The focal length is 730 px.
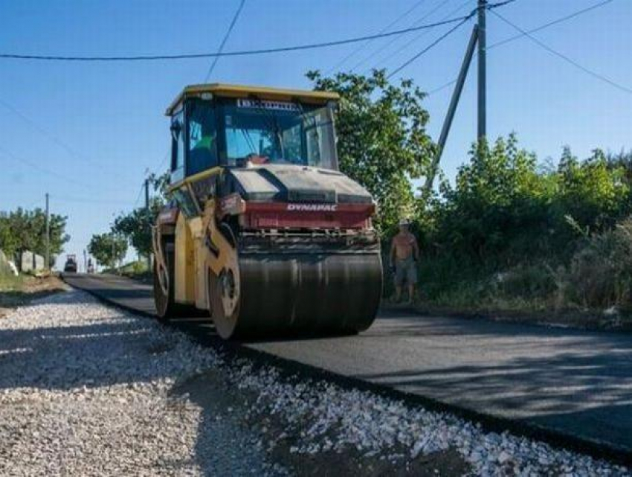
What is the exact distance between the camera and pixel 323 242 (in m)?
7.78

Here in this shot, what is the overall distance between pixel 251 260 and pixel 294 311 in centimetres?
73

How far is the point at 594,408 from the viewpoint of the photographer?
4.11 metres

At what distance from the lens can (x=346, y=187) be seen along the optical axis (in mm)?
8055

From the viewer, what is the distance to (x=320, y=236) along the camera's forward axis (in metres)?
7.77

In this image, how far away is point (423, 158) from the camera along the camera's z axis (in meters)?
18.4

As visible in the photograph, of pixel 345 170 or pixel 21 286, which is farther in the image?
pixel 21 286

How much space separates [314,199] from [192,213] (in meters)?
2.11

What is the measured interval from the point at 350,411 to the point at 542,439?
1.58 m

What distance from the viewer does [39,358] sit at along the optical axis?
359 inches

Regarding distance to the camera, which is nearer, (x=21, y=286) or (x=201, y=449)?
(x=201, y=449)

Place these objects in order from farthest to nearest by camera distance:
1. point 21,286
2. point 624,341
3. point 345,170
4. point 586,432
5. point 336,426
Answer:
point 21,286 → point 345,170 → point 624,341 → point 336,426 → point 586,432

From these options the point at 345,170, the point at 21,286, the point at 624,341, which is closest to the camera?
the point at 624,341

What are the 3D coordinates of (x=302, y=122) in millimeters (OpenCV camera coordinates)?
(-166, -1398, 8844)

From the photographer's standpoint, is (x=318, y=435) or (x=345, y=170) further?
(x=345, y=170)

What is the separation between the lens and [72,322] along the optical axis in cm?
1279

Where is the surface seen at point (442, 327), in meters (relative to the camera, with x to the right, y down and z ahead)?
(1.57, 1.11, 9.13)

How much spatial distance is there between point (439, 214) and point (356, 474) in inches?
501

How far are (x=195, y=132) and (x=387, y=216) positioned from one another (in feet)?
31.1

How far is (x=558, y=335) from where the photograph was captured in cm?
799

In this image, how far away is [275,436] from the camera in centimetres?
522

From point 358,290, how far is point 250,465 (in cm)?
330

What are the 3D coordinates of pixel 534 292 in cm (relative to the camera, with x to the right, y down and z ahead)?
(365, 91, 1226)
